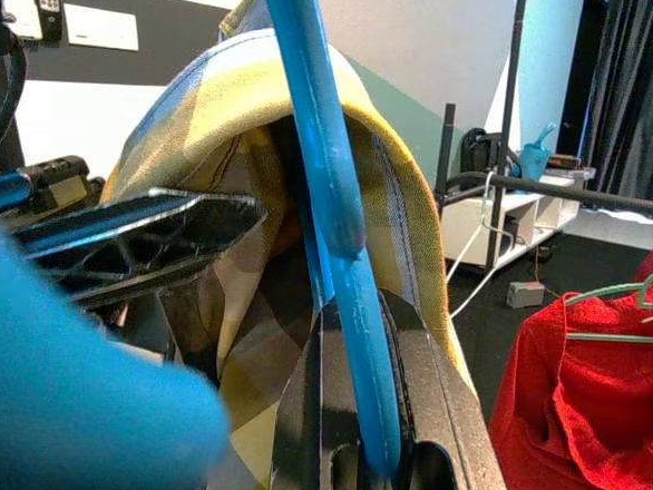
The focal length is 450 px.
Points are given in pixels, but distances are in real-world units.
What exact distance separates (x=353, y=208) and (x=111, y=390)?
6.0cm

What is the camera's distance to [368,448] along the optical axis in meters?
0.066

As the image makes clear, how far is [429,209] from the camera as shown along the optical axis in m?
0.112

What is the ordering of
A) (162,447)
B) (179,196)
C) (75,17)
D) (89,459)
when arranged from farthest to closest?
(75,17) → (179,196) → (89,459) → (162,447)

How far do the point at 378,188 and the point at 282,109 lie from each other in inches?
1.23

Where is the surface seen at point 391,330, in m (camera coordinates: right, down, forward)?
(0.012, 0.016, 0.082)

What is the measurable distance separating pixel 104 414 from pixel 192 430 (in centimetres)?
2.7

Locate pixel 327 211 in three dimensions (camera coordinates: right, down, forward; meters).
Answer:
(0.000, -0.005, 0.062)

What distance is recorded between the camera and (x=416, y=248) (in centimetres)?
11.6

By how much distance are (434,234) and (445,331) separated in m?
0.027

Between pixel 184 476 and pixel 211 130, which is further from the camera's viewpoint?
pixel 211 130

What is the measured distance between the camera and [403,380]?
0.072 m

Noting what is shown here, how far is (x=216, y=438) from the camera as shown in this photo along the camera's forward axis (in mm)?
76

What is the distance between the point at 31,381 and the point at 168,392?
2.9 cm

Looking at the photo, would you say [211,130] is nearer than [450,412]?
No

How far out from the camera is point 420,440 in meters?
0.065

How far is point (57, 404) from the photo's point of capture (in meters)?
0.079

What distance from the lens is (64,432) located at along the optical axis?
0.080 metres

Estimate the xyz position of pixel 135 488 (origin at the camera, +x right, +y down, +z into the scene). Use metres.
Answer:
(-0.037, 0.048, 0.089)

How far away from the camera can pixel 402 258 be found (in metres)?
0.118

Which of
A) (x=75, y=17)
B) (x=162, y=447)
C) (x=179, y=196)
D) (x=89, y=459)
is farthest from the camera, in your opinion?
(x=75, y=17)

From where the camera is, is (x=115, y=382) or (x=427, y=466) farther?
(x=115, y=382)

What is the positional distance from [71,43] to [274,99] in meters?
1.037
